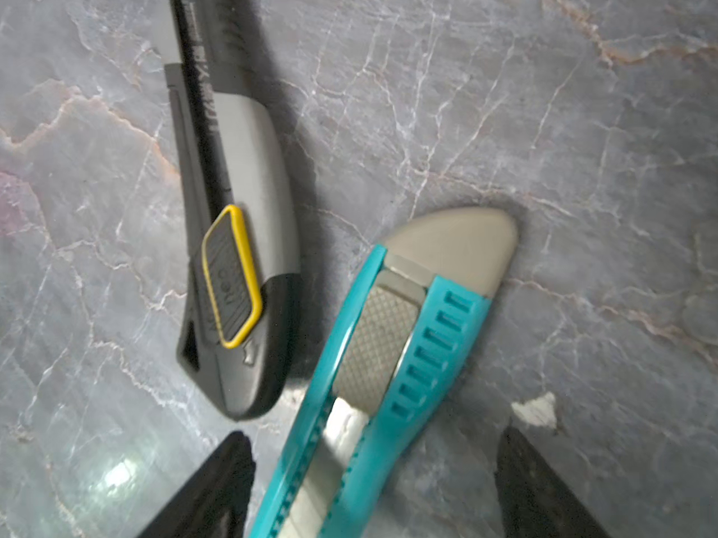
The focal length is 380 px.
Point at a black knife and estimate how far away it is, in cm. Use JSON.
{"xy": [237, 188], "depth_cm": 10.6}
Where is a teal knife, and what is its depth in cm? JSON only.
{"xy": [382, 368], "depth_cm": 9.6}
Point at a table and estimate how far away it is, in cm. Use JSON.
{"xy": [637, 147], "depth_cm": 9.6}
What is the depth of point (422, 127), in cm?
11.2
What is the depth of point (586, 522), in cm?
6.7
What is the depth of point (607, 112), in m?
0.098
